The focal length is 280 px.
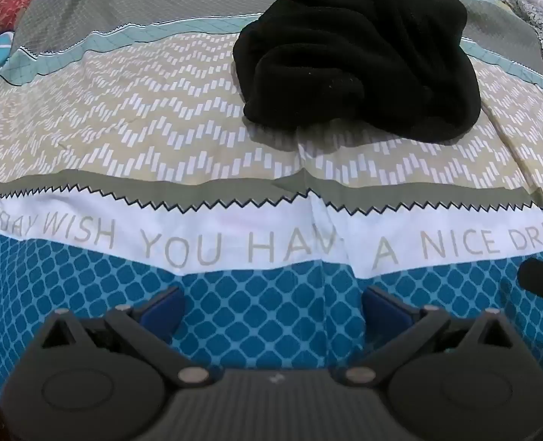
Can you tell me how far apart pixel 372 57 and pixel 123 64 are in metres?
0.260

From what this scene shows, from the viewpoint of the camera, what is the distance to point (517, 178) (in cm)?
15.4

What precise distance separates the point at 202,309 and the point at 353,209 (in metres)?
0.092

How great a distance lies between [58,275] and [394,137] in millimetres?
229

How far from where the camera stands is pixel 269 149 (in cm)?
17.1

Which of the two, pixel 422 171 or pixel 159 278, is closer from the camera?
pixel 159 278

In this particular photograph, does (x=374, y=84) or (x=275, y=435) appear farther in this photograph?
(x=374, y=84)

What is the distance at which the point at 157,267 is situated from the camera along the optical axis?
12.6 cm

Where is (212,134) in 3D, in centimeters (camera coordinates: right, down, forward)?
(-4.0, -5.7, 17.9)

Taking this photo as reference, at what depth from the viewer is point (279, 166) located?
16.3 cm

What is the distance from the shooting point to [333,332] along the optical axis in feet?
0.359

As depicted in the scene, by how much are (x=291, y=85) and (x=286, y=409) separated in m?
0.165

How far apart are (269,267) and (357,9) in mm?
192

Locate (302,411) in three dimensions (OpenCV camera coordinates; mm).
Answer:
(6, 38, 47)

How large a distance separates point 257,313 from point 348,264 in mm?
48

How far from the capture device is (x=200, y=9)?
355 mm

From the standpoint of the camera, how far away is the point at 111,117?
0.623ft

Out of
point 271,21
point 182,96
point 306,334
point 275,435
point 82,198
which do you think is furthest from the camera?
point 182,96

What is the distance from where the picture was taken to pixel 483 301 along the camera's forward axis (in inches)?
4.31

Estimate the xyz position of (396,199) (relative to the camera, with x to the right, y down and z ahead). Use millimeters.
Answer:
(71, -12, 150)

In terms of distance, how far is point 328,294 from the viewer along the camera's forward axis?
11.9cm

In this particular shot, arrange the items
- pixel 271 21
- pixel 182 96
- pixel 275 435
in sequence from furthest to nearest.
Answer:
pixel 182 96 → pixel 271 21 → pixel 275 435

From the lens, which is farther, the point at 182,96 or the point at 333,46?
the point at 182,96
